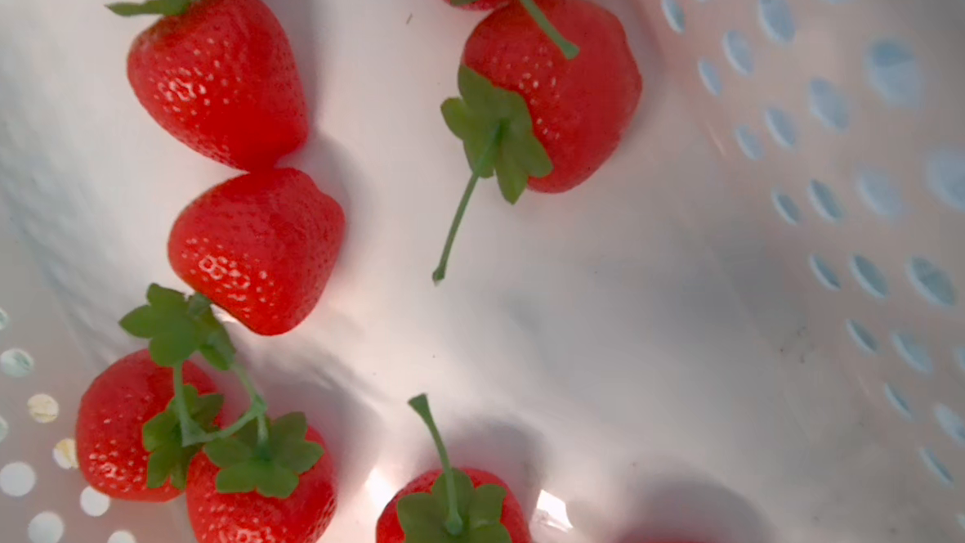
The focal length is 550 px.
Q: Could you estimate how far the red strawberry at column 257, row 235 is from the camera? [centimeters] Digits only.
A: 13.8
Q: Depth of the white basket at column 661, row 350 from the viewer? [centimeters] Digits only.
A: 14.7
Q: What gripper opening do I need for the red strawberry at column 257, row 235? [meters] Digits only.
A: 0.038
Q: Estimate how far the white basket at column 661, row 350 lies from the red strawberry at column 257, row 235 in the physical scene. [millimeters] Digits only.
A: 109
